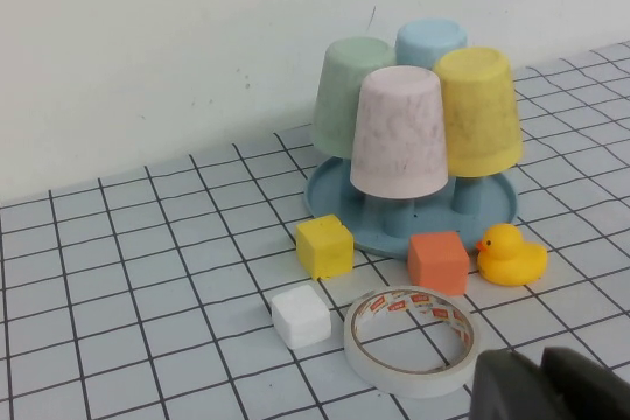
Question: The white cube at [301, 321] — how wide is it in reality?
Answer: ~3.9 cm

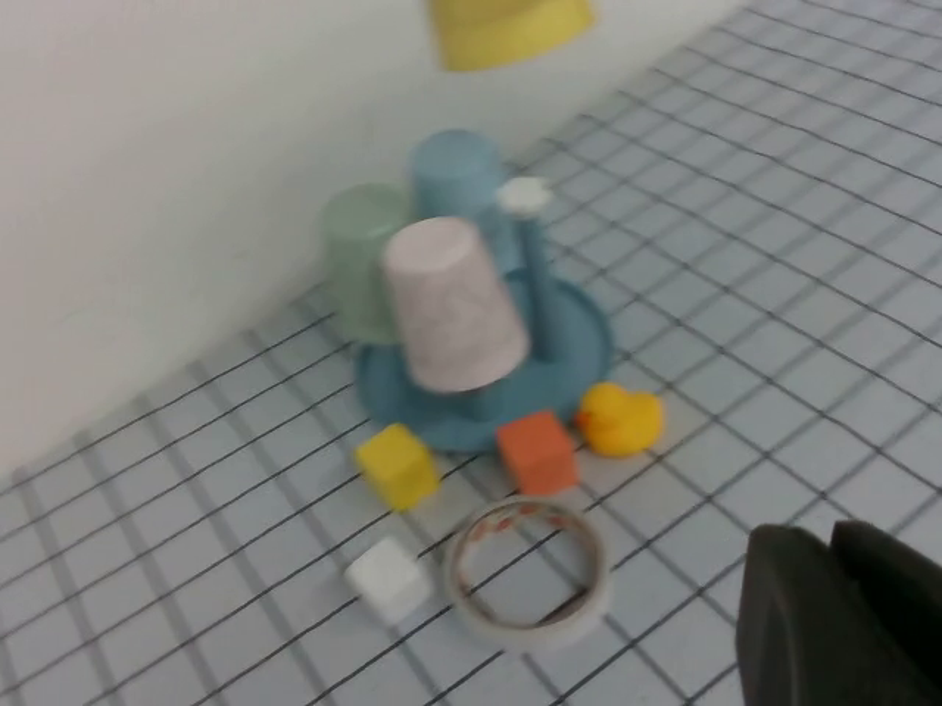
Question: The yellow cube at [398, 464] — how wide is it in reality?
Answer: ~3.8 cm

